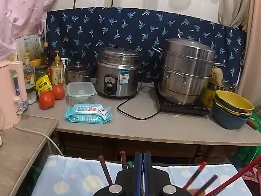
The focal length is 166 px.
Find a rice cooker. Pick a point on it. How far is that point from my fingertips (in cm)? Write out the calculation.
Where the fingertips would meet: pixel (142, 156), depth: about 13.1 cm
Rice cooker: pixel (116, 75), depth: about 82.3 cm
Ahead = object depth - fingertip depth = 82.3 - 13.1 = 69.2 cm
Right of the fingertips: about -13.1 cm
Down from the fingertips: about -22.5 cm
Straight-line distance = sqrt(ahead^2 + right^2 + down^2) = sqrt(69.2^2 + (-13.1)^2 + (-22.5)^2) = 73.9 cm
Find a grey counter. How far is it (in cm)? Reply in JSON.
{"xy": [169, 132], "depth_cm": 69.5}
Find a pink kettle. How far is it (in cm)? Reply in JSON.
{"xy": [4, 94], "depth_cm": 43.8}
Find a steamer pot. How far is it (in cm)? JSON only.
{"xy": [187, 72], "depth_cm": 75.5}
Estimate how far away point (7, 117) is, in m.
0.471
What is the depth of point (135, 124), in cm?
70.7
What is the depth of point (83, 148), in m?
0.793
